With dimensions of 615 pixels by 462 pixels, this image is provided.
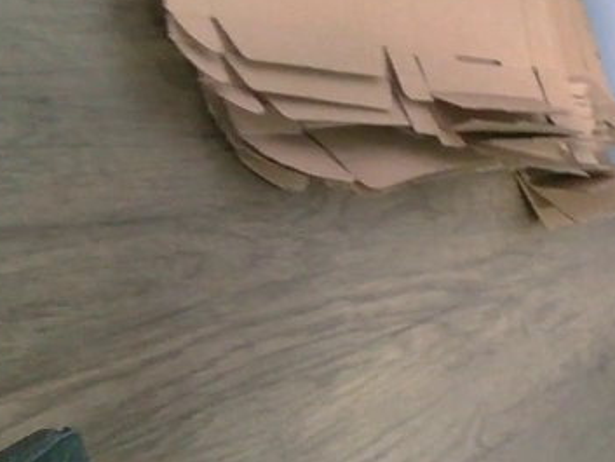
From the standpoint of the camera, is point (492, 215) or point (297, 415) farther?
point (492, 215)

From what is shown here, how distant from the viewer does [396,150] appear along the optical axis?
1.478 feet

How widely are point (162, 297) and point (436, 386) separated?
0.672 ft

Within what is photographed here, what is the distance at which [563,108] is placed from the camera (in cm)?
53.0

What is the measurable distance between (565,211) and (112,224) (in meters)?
0.39

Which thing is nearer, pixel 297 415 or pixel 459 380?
pixel 297 415

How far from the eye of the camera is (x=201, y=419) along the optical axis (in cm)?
34.4

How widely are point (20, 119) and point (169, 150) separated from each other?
74mm

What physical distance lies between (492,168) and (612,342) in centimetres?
22.4

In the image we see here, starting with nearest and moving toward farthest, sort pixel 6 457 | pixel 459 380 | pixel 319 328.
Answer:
pixel 6 457 < pixel 319 328 < pixel 459 380

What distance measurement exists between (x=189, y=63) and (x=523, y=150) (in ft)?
0.81

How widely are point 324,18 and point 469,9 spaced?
14.7cm

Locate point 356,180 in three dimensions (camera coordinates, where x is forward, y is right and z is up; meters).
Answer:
(0.421, 0.031, 0.031)

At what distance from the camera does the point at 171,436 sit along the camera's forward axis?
0.33 m

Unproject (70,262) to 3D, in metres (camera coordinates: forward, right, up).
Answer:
(0.324, -0.106, -0.014)

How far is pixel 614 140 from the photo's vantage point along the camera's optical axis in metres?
0.71

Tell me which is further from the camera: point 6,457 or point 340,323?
point 340,323

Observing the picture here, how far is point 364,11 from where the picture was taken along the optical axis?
17.86 inches

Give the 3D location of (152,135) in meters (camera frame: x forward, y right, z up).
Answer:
(0.369, -0.080, 0.050)

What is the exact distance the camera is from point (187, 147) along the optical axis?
381 mm

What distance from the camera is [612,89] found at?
768mm

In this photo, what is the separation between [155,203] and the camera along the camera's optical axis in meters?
0.36

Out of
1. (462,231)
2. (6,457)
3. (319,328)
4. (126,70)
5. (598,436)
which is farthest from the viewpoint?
(598,436)
